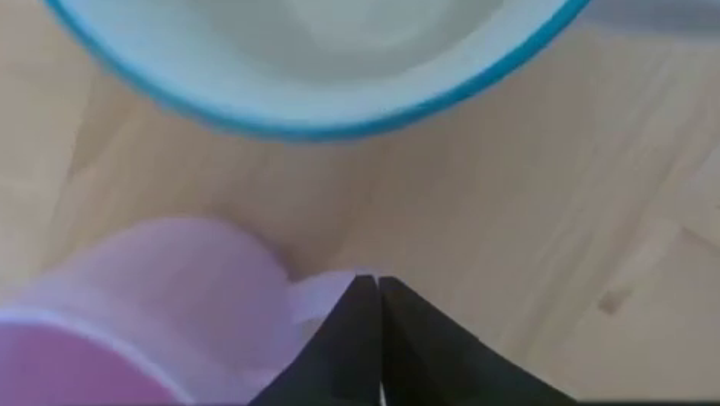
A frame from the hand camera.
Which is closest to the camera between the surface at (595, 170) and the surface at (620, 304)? the surface at (595, 170)
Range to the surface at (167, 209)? 18.1 cm
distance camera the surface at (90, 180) 18.2 cm
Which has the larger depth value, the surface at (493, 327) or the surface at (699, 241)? the surface at (699, 241)
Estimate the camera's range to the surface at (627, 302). 21.5 cm
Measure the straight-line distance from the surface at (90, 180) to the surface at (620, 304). 22.2 cm
